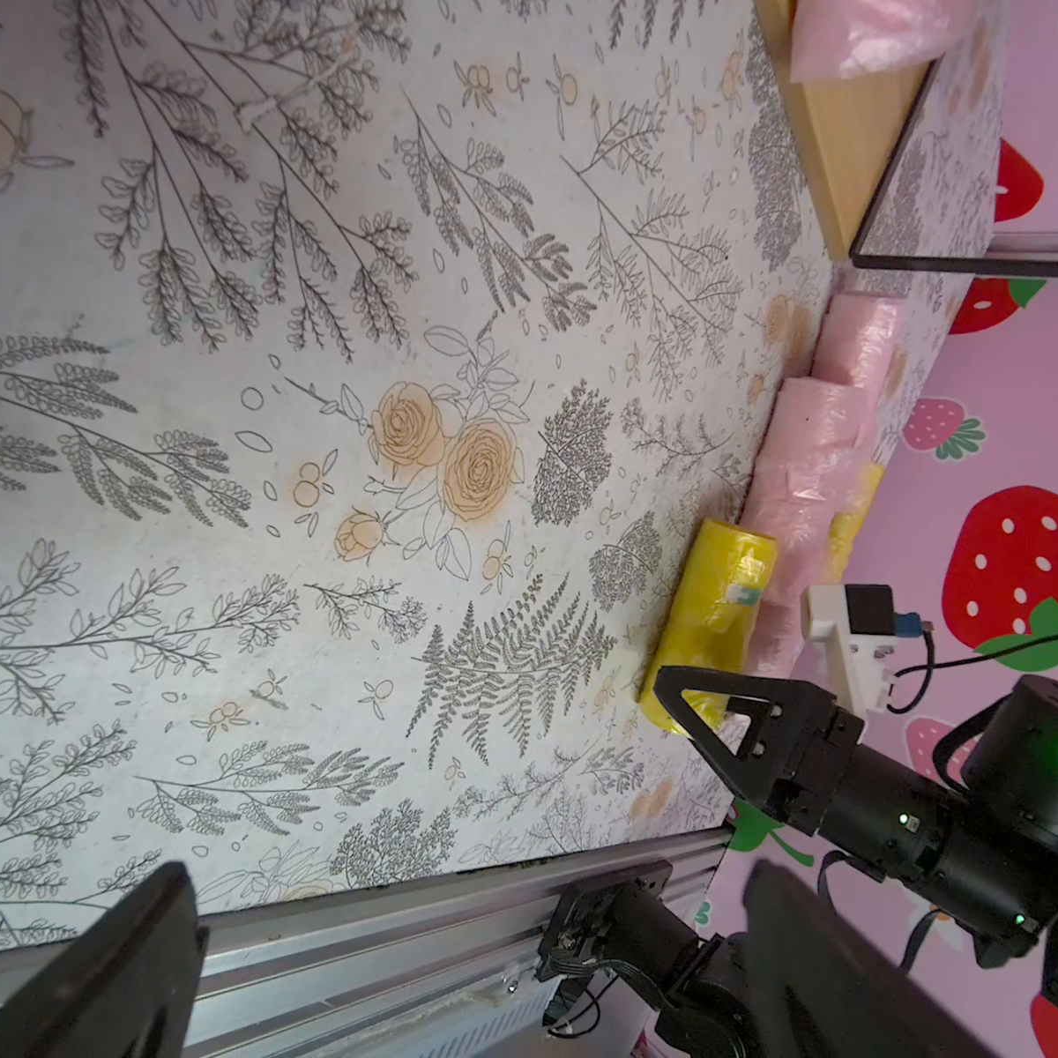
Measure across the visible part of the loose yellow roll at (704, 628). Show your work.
Real size ≈ 5.4 cm
Opposite edges: (669, 615), (746, 645)
Size in pixels = √((746 - 669)² + (645 - 615)²) = 83 px
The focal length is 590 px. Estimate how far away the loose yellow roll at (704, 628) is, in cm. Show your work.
Distance = focal length × real size / size in pixels = 590 × 5.4 / 83 = 38.4 cm
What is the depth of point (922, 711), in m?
0.635
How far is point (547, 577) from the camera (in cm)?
28.7
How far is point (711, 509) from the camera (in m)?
0.386
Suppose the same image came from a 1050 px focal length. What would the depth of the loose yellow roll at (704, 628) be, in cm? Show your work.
Distance = focal length × real size / size in pixels = 1050 × 5.4 / 83 = 68.3 cm
